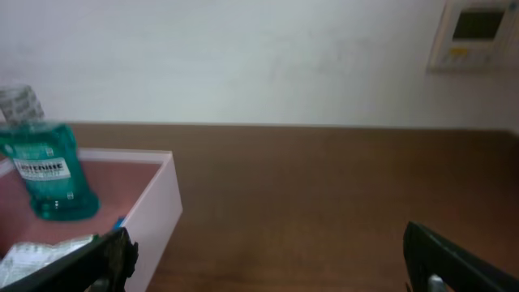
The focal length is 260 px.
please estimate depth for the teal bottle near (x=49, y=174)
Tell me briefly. Looks like 12.0 in.
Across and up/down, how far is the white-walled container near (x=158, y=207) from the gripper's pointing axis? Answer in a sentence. You'd move 4.3 in to the left and 4.3 in down.
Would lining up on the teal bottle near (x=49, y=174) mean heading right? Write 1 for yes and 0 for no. 0
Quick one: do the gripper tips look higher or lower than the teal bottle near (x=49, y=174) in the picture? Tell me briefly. The gripper tips are lower in the picture.
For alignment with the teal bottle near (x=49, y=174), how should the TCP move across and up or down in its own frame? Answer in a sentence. The in-plane displacement from the gripper axis to the teal bottle near (x=49, y=174) amounts to 9.6 in to the left and 3.4 in down.
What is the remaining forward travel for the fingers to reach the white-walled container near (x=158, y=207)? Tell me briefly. 6.2 in from the fingertips.
